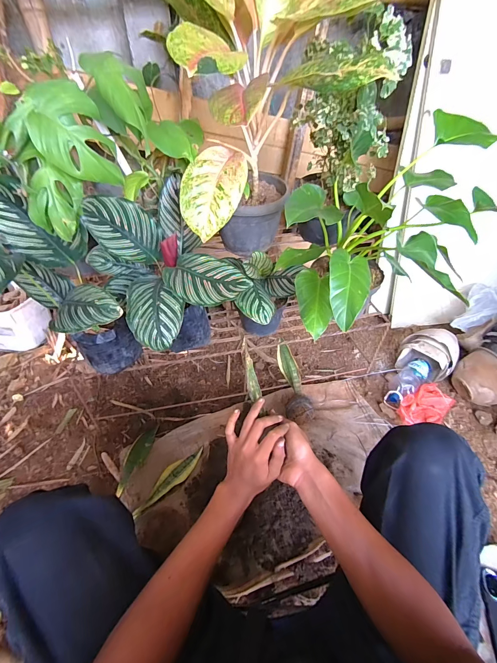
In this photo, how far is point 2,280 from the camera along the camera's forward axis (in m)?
0.49

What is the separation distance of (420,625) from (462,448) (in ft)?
0.74

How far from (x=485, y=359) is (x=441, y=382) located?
7.43 inches

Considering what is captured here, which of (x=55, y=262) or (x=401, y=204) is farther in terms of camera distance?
(x=401, y=204)

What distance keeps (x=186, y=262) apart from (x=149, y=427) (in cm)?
61.3

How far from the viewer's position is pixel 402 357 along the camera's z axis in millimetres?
1227

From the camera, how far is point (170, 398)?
3.685 feet

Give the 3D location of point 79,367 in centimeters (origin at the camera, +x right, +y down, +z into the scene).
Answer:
(-70.0, 15.0, 125.2)

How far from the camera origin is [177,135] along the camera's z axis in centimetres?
65.3

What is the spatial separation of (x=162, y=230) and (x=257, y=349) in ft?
2.39

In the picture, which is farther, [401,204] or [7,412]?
[401,204]

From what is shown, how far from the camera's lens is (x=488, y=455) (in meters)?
0.97

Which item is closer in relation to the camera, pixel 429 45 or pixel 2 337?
pixel 429 45

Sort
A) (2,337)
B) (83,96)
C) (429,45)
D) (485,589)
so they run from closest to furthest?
(83,96) → (485,589) → (429,45) → (2,337)

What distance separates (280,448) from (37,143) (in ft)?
1.95

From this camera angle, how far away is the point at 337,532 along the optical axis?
16.35 inches

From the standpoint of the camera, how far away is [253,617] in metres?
0.49

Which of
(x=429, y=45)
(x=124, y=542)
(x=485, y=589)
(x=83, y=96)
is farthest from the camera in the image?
(x=429, y=45)

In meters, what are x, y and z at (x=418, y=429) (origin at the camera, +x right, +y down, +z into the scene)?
(0.259, 0.149, 0.462)

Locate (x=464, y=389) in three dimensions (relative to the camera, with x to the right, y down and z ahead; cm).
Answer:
(79.2, 21.2, 111.1)

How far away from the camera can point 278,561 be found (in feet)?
2.45

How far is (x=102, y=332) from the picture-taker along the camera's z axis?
77.1 centimetres

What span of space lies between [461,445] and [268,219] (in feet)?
2.24
